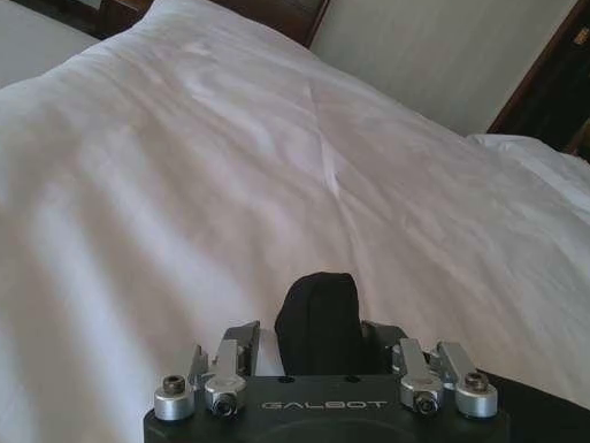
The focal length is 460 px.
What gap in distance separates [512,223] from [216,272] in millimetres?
526

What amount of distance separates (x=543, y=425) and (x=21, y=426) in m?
0.24

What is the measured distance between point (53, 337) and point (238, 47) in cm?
79.1

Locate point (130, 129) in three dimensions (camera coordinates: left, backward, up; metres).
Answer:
(0.133, -0.365, 0.074)

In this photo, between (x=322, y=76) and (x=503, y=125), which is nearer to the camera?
(x=322, y=76)

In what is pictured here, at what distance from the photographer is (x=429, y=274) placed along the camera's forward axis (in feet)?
1.21

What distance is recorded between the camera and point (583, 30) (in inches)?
119.56

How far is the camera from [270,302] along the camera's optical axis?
0.822 feet

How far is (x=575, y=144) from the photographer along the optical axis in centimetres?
231.4

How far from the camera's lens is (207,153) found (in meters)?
0.40

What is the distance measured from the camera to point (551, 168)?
51.64 inches

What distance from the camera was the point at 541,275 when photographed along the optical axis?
511mm

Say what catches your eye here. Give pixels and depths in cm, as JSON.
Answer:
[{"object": "white duvet", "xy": [262, 158], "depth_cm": 44.4}]

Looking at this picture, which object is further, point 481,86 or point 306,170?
point 481,86

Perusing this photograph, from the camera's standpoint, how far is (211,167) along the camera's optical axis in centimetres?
37.4

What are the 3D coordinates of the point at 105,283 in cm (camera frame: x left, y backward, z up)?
(9.2, -21.7, -3.0)

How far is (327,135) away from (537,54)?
3.32 meters

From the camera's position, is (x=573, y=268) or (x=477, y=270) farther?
(x=573, y=268)
